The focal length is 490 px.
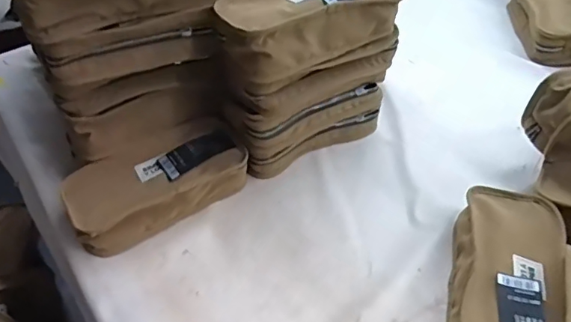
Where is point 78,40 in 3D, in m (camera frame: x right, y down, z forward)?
(-0.190, -0.110, 0.453)

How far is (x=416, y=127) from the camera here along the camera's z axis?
2.110 feet

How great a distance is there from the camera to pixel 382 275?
48.0 cm

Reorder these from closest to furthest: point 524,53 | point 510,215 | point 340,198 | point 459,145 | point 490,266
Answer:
point 490,266
point 510,215
point 340,198
point 459,145
point 524,53

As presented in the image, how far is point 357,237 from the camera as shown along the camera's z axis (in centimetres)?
52.0

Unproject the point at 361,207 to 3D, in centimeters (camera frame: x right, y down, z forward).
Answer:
(8.4, 5.1, 55.2)

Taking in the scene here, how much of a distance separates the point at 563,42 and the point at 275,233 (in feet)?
1.653

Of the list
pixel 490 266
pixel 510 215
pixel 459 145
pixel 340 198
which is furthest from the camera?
pixel 459 145

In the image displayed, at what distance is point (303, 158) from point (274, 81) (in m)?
0.153

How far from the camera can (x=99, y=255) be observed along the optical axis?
0.504m

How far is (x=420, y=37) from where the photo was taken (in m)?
0.785

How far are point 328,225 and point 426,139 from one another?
0.188 meters

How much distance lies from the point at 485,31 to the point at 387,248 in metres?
0.485

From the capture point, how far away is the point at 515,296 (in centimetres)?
40.9

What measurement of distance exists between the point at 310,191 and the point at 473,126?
0.241 meters

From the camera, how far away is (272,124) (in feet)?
1.693

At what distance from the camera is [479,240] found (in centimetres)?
45.1

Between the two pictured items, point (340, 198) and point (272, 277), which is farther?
point (340, 198)

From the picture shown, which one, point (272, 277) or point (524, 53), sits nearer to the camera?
point (272, 277)

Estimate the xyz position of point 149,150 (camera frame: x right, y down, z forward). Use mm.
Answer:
(-153, -12, 554)

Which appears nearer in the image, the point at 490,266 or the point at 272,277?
the point at 490,266

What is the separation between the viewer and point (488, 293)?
412 millimetres

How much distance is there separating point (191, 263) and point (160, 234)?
50 millimetres
